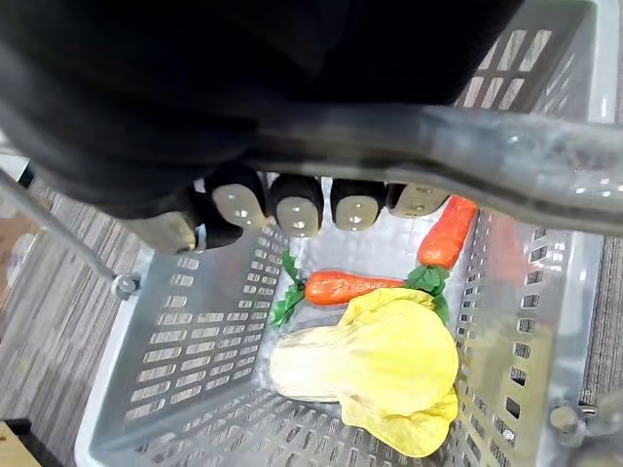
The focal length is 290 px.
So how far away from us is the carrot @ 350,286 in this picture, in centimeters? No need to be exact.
It's 34cm away.
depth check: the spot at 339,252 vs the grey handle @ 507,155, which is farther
The spot at 339,252, it's more distant.
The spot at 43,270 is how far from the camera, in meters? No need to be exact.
Somewhere near 0.91m.
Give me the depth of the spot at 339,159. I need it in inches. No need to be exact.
Roughly 3in from the viewpoint.
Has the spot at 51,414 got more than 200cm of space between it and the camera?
No.
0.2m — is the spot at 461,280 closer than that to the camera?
No.
